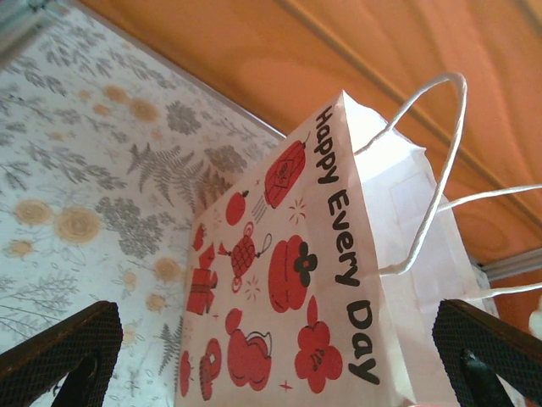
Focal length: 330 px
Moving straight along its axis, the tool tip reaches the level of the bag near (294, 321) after 92 mm.
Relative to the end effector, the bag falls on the right.
